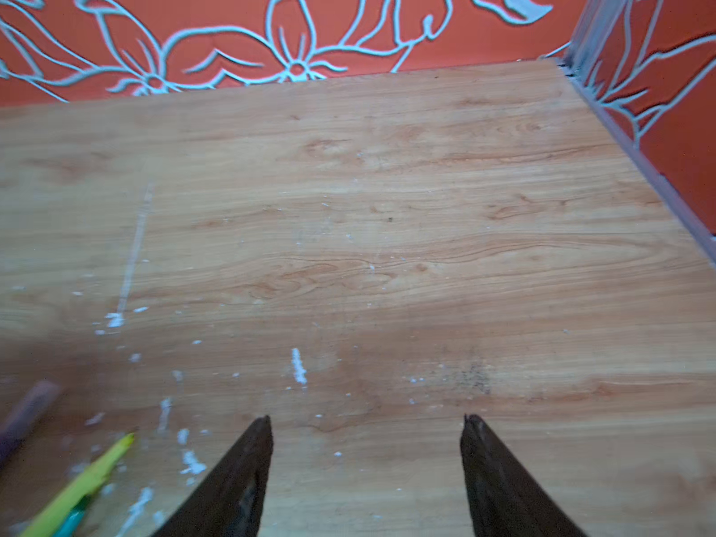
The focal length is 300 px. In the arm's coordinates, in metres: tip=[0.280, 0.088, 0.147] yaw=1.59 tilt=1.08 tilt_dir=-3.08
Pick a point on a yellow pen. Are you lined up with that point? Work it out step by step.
Yellow pen: pixel (92, 478)
Where the gripper would land if lowered vertically: (379, 461)
Error right in the image: about -0.189 m
Error up in the image: about -0.007 m
Image right, in the arm's axes = (cos(yaw), sin(yaw)) = (cos(1.59), sin(1.59)) = (-0.019, 1.000)
Image up, in the arm's axes = (-sin(yaw), cos(yaw)) = (-1.000, -0.019)
Move = error right * image right + error up * image up = -0.189 * (-0.019, 1.000) + (-0.007) * (-1.000, -0.019) = (0.011, -0.189) m
Target = tip + move = (0.280, 0.088) + (0.011, -0.189) = (0.291, -0.101) m
Length of the move = sqrt(0.011^2 + (-0.189)^2) = 0.189 m
Lined up (within 0.02 m)? 0.189 >= 0.02, so no
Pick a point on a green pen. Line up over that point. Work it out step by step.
Green pen: pixel (77, 513)
Where the gripper would land if lowered vertically: (379, 461)
Error right in the image: about -0.197 m
Error up in the image: about -0.024 m
Image right, in the arm's axes = (cos(yaw), sin(yaw)) = (cos(1.59), sin(1.59)) = (-0.019, 1.000)
Image up, in the arm's axes = (-sin(yaw), cos(yaw)) = (-1.000, -0.019)
Move = error right * image right + error up * image up = -0.197 * (-0.019, 1.000) + (-0.024) * (-1.000, -0.019) = (0.028, -0.197) m
Target = tip + move = (0.280, 0.088) + (0.028, -0.197) = (0.308, -0.109) m
Length of the move = sqrt(0.028^2 + (-0.197)^2) = 0.199 m
Lined up already (within 0.02 m)? 0.199 >= 0.02, so no
